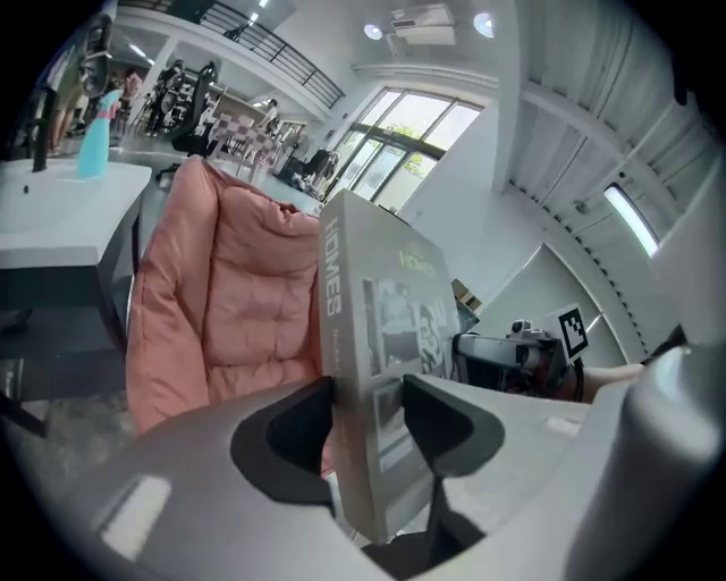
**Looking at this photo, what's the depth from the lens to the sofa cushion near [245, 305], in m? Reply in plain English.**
From where the picture was taken, the sofa cushion near [245, 305] is about 0.452 metres away.

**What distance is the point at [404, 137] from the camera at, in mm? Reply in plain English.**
The point at [404, 137] has a depth from the camera of 3176 millimetres.

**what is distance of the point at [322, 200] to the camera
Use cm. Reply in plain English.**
Along the camera's viewing axis, the point at [322, 200] is 449.0 centimetres out.

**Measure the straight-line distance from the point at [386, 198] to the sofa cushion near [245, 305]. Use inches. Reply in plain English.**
The straight-line distance between the point at [386, 198] and the sofa cushion near [245, 305] is 155.5 inches.

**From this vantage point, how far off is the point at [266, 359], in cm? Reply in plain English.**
Relative to the camera, the point at [266, 359] sits at a depth of 50.5 centimetres.

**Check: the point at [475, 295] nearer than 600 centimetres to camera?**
yep

